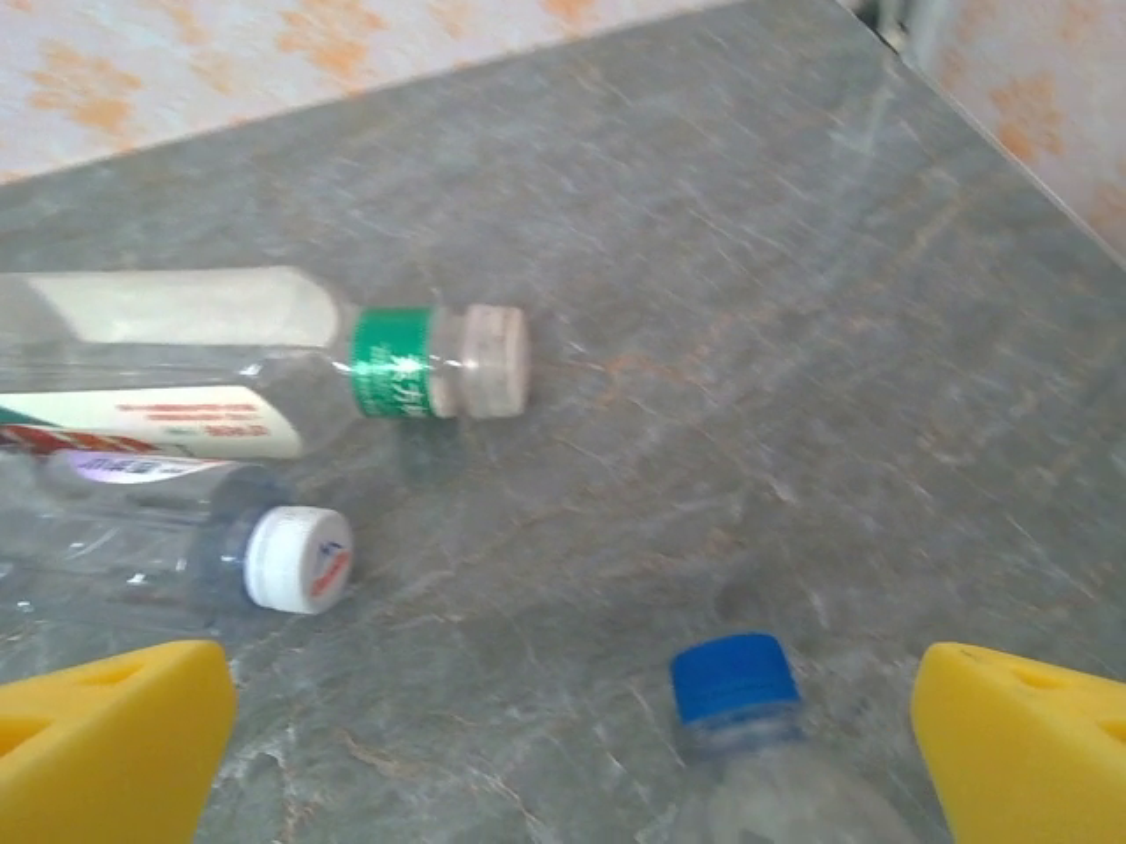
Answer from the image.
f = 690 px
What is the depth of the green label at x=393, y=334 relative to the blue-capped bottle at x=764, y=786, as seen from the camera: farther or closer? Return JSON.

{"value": "farther"}

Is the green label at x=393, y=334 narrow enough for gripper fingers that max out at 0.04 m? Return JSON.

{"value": true}

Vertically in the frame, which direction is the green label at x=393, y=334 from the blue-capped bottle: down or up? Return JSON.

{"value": "up"}

